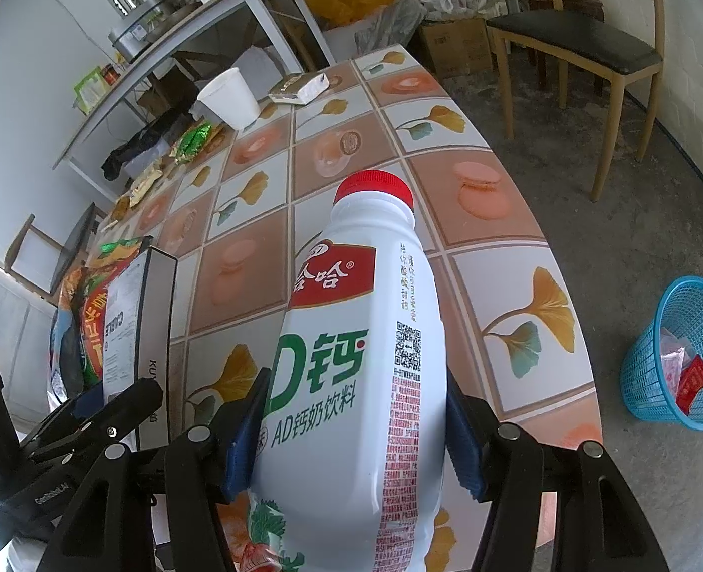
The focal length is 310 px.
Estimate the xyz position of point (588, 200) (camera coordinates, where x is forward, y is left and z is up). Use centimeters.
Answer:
(63.3, -64.5, 23.8)

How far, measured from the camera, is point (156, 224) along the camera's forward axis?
0.360m

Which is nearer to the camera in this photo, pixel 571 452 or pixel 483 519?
pixel 571 452

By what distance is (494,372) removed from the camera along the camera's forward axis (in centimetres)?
13.1

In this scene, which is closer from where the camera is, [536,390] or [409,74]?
[536,390]

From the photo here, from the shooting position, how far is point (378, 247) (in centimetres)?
10.7

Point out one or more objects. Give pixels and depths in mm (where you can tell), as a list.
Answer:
- tiled worktop (505, 287): 152 mm
- blue basket (655, 367)
- white milk-drink bottle (355, 367): 82 mm

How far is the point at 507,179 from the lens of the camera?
19.7 cm

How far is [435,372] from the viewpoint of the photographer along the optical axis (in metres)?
0.092

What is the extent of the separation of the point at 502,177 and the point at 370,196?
131 millimetres

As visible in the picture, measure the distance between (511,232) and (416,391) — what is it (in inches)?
5.34

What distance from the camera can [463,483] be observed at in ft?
0.233

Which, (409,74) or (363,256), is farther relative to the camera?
(409,74)

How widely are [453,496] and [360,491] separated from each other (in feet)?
0.249

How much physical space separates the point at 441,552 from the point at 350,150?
0.958ft

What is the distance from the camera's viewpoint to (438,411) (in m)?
0.087

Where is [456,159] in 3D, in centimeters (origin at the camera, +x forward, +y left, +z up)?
(21.1, -8.0, 9.7)

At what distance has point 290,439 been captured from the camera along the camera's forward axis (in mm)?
76
